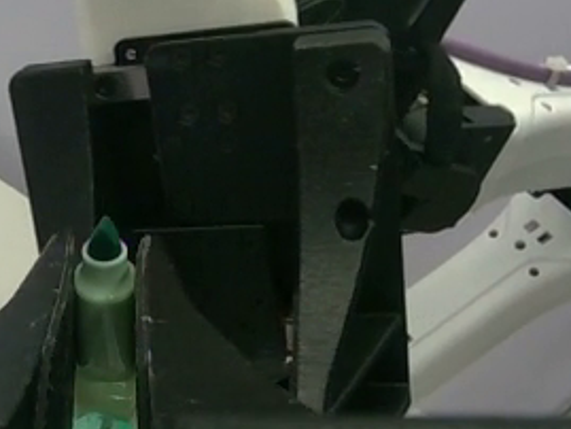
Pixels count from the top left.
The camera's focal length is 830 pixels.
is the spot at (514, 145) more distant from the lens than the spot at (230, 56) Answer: Yes.
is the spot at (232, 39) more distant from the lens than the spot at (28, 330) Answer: Yes.
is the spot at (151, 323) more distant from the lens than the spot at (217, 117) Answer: No.
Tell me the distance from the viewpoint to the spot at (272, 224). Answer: 0.202m.
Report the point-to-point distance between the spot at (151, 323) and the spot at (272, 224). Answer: 0.100m.
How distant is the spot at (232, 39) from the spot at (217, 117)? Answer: 0.019m.
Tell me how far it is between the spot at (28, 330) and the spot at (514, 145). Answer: 0.319m.
